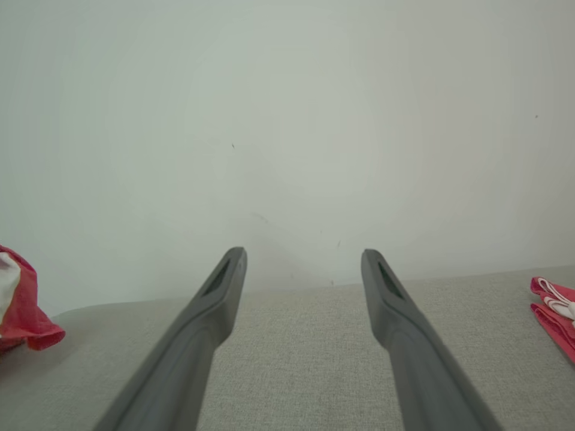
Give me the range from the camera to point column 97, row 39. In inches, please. 24.9 inches.
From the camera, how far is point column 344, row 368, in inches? 11.1 inches.
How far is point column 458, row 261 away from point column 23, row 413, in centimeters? 70.8 centimeters.
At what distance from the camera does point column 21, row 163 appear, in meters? 0.782 meters.
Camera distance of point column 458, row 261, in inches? 23.3 inches.
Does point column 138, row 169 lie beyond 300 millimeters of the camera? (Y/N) Y.
